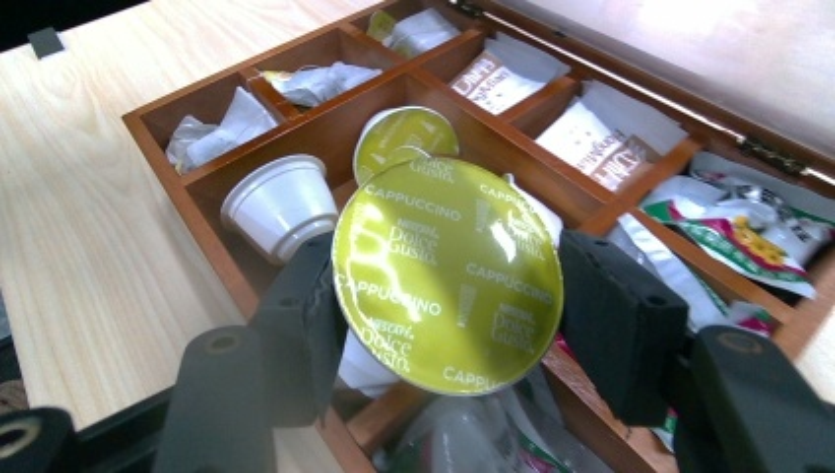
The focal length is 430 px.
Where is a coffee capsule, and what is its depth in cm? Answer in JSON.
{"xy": [448, 270], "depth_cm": 8.2}
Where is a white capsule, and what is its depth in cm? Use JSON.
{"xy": [276, 205], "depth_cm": 17.6}
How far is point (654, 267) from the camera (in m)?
0.142
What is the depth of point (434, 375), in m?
0.077
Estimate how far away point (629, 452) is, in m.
0.110
